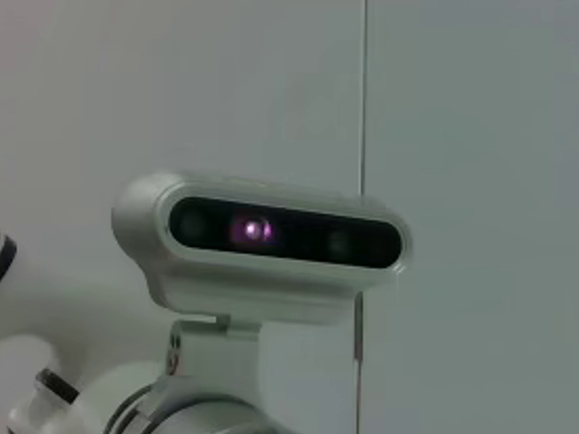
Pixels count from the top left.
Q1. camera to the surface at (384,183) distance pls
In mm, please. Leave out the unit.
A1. 772

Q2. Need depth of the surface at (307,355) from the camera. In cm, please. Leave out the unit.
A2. 77.5

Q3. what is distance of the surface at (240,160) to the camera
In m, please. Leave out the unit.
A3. 0.768

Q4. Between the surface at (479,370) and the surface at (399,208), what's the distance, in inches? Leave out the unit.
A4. 4.4

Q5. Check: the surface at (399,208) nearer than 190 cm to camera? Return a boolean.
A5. true

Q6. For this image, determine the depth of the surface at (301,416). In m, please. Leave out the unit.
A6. 0.776

